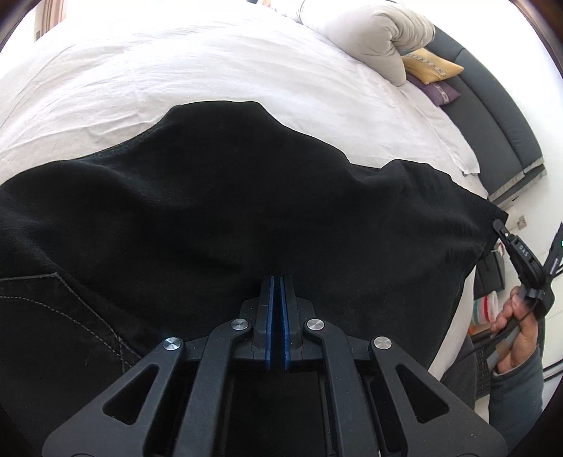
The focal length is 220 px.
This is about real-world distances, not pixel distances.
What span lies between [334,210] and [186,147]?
0.117 m

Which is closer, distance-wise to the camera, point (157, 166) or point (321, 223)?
point (157, 166)

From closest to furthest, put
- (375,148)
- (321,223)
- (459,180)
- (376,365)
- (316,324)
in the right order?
1. (376,365)
2. (316,324)
3. (321,223)
4. (375,148)
5. (459,180)

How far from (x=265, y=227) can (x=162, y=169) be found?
0.076m

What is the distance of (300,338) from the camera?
73 millimetres

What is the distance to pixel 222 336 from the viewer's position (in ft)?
0.231

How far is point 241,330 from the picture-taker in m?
0.074

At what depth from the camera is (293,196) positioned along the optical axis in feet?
0.503

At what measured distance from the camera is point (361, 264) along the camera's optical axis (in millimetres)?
166

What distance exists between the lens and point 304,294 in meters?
0.135

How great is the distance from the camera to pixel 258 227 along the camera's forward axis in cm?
13.7

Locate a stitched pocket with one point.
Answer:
(53, 316)

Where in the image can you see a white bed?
[211, 63]

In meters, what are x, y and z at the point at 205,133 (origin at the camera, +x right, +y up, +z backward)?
(-0.049, 0.063, -0.128)

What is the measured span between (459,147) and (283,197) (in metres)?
1.222

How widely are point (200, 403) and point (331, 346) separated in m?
0.047

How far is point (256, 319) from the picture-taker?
82mm

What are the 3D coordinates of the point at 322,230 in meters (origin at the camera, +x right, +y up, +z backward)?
(0.031, -0.001, -0.159)

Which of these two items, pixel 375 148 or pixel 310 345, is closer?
pixel 310 345
